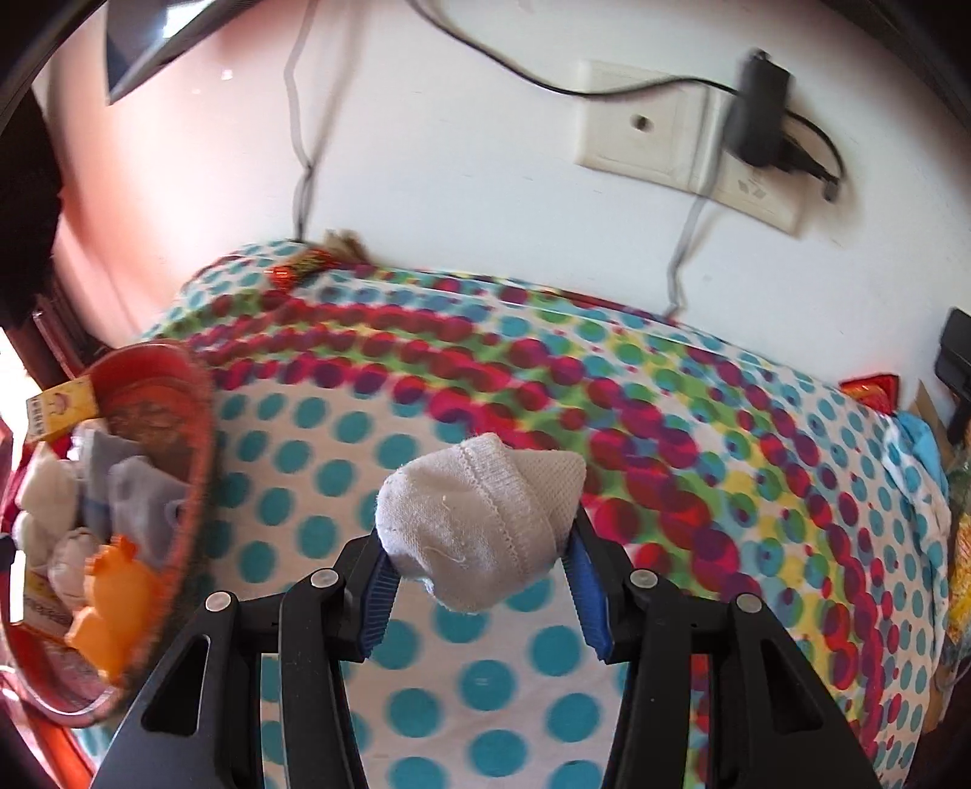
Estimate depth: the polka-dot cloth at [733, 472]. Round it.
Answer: Approximately 19 cm.
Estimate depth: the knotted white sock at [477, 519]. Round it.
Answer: Approximately 9 cm.
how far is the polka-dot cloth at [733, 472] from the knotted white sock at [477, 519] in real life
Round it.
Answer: Approximately 18 cm.
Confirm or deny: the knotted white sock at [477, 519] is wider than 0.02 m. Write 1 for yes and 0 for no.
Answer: 1
